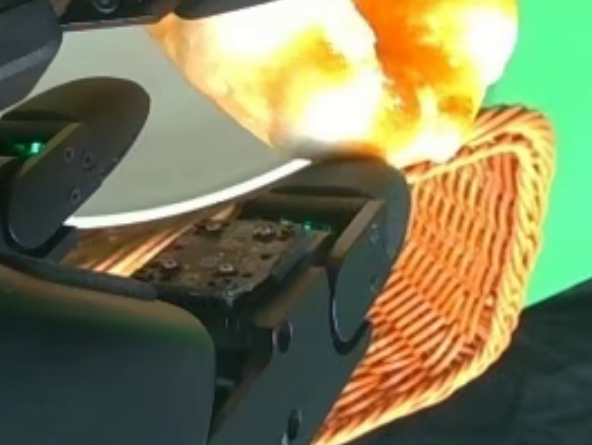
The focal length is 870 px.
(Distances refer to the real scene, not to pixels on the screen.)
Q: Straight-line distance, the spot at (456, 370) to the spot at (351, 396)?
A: 5.2 centimeters
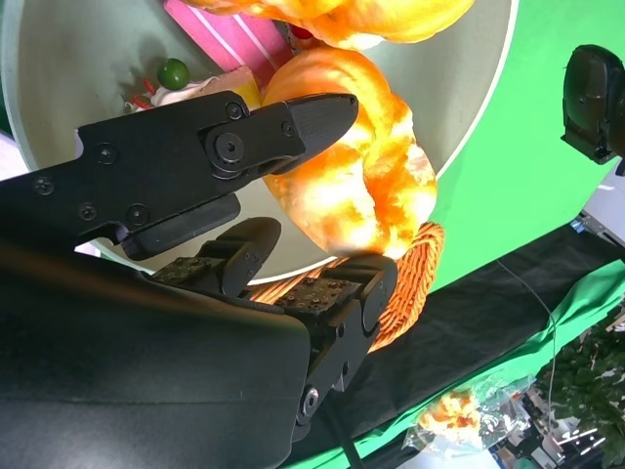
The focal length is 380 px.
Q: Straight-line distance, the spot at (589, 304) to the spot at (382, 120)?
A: 100.6 centimeters
